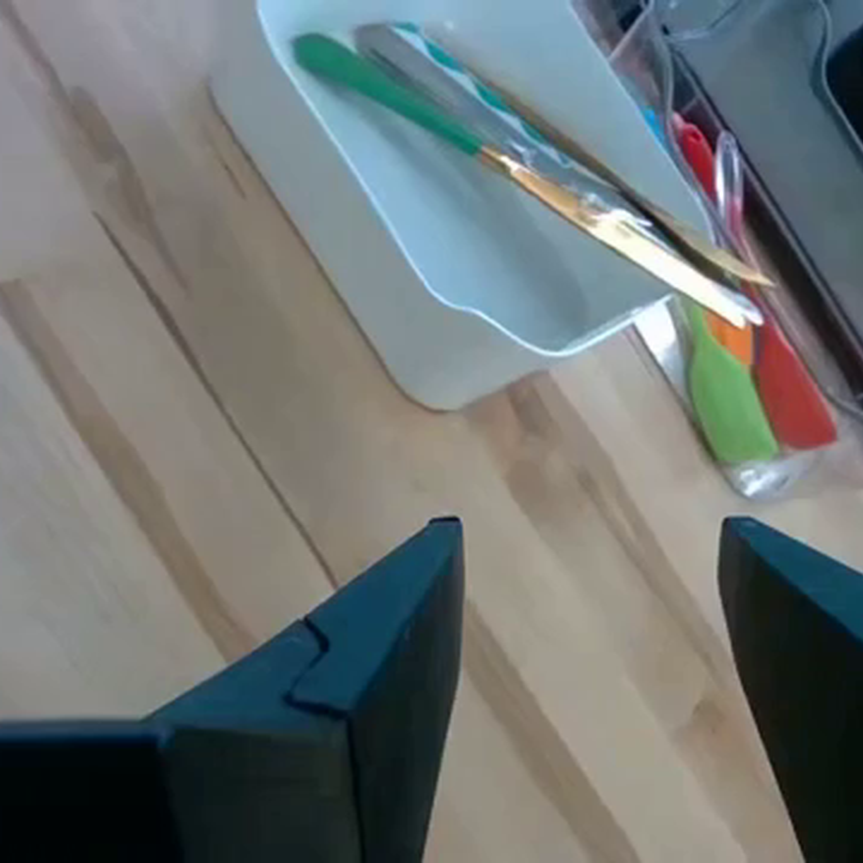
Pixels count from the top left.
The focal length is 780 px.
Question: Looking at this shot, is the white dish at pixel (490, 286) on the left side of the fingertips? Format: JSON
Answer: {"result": true}

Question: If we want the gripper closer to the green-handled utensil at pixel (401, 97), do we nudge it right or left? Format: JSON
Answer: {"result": "left"}

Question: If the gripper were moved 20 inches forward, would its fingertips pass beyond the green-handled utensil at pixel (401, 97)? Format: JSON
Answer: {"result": true}

